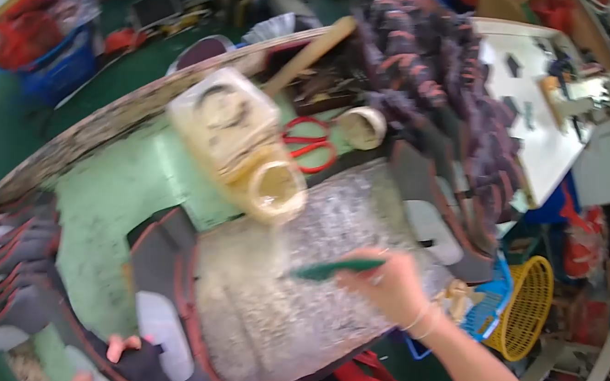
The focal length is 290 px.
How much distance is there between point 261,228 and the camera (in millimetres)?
403

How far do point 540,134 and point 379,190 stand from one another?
72.9cm

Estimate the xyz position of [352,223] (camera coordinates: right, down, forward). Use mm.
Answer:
(74, 52, 444)

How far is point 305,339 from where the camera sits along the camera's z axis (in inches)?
15.47

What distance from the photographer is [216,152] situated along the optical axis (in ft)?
1.052

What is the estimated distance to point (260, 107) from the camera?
33.7 centimetres

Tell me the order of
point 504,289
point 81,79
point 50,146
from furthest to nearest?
point 81,79 > point 504,289 > point 50,146

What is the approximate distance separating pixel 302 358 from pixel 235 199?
0.867ft

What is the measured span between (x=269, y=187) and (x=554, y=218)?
7.438 feet

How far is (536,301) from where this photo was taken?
1.255 metres

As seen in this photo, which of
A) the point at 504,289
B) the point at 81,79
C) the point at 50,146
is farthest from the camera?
the point at 81,79

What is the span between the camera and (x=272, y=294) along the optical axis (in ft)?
1.288

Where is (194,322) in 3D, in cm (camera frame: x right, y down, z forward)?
(-15.1, 17.8, 33.8)

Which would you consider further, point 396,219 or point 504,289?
point 504,289

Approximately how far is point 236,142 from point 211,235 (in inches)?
5.63

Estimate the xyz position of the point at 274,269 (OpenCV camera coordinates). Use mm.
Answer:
(-43, 113, 399)

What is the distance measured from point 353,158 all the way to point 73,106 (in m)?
1.350

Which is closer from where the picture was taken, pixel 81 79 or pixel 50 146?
pixel 50 146

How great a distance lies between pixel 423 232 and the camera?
0.446m

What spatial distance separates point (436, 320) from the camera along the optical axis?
0.283m

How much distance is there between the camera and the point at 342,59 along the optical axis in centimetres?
50.6

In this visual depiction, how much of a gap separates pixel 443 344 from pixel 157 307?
0.362 m
